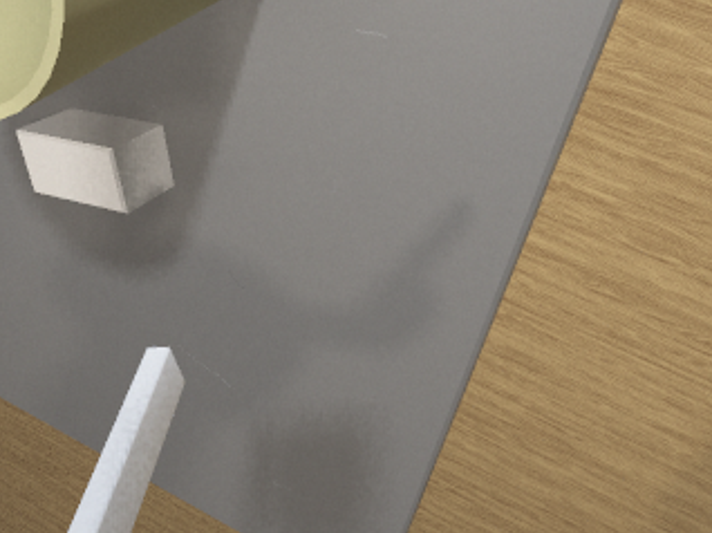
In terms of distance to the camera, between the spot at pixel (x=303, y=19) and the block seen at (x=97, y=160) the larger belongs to the block seen at (x=97, y=160).
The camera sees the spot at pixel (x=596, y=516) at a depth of 129.9 centimeters.
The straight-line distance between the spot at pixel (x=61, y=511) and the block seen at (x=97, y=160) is 245.2 centimeters.
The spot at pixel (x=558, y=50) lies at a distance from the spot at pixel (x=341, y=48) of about 7.5 centimeters.
